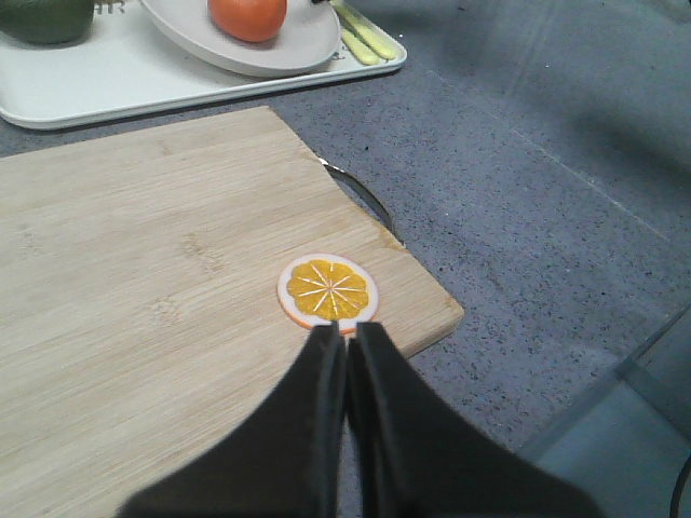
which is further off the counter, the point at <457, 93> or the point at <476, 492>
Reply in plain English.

The one that's higher is the point at <476, 492>.

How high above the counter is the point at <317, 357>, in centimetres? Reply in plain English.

The point at <317, 357> is 16.3 centimetres above the counter.

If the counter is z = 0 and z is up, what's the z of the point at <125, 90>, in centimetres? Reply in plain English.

Measured up from the counter, the point at <125, 90> is at 0.0 centimetres.

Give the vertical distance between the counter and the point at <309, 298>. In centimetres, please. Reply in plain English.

Measured up from the counter, the point at <309, 298> is at 1.7 centimetres.

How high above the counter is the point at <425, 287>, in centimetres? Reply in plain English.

Relative to the counter, the height of the point at <425, 287> is 1.5 centimetres.

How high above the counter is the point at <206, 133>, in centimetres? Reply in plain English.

Relative to the counter, the height of the point at <206, 133> is 1.6 centimetres.

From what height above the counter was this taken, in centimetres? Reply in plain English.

The lens's height over the counter is 25.2 centimetres.

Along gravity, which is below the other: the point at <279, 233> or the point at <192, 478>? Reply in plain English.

Of the point at <279, 233> and the point at <192, 478>, the point at <279, 233> is lower.

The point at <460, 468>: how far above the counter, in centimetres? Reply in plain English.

The point at <460, 468> is 18.8 centimetres above the counter.

